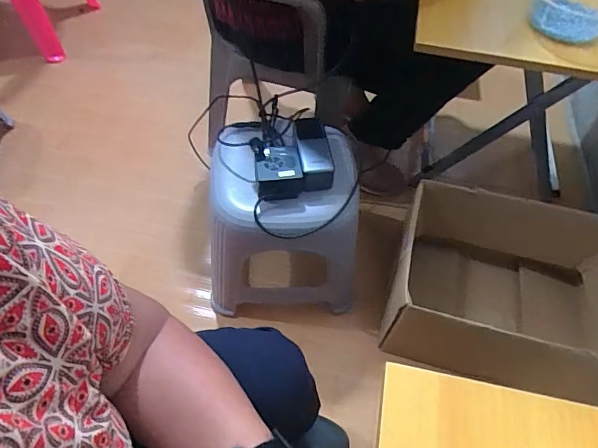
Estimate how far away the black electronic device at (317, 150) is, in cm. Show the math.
Endpoints: (309, 117), (320, 190)
Physical size ≈ 12.6 cm
Size in pixels = √((320 − 309)² + (190 − 117)²) = 74 px
Focal length ≈ 430 px
Depth = focal length × physical size / size in pixels = 430 × 12.6 / 74 = 73.2 cm
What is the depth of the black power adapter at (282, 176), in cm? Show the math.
Endpoints: (279, 146), (279, 199)
Physical size ≈ 8.7 cm
Size in pixels = 199 − 146 = 53 px
Depth = focal length × physical size / size in pixels = 430 × 8.7 / 53 = 70.6 cm
